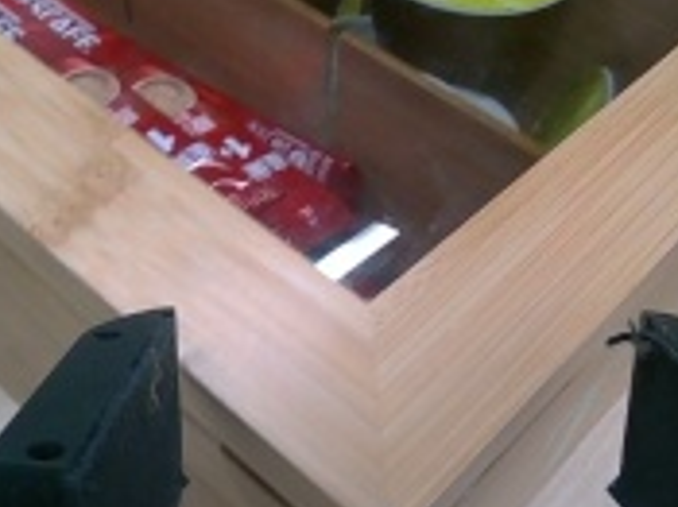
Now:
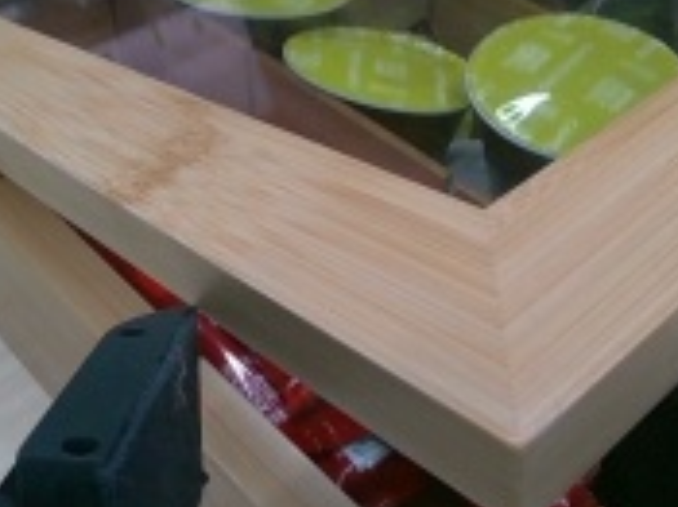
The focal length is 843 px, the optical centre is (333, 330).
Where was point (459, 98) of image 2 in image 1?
out of view
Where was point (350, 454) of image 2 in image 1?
hidden
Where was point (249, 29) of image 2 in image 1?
out of view
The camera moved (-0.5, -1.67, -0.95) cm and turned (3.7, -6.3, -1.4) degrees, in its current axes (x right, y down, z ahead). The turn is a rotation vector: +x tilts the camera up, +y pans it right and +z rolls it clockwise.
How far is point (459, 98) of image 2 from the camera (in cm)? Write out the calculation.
In image 1: out of view, so can't triangulate
Depth: about 20.6 cm
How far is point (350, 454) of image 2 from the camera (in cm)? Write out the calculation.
In image 1: hidden, so can't triangulate
Depth: about 18.3 cm
